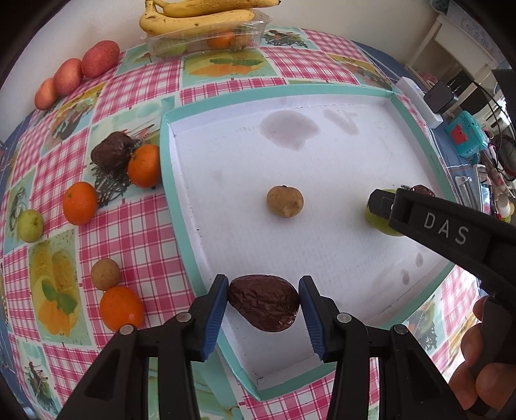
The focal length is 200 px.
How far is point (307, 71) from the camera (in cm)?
19.8
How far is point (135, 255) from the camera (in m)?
0.133
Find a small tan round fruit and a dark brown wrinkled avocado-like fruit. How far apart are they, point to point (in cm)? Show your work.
Small tan round fruit: pixel (284, 201), depth ≈ 13.6 cm
Dark brown wrinkled avocado-like fruit: pixel (263, 307), depth ≈ 10.2 cm
Difference in the image plane ≈ 6.3 cm
Depth difference = 13.6 - 10.2 = 3.4 cm
Total distance = √(difference in the image plane² + depth difference²) = √(6.3² + 3.4²) = 7.2 cm
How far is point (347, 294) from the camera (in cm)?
14.2
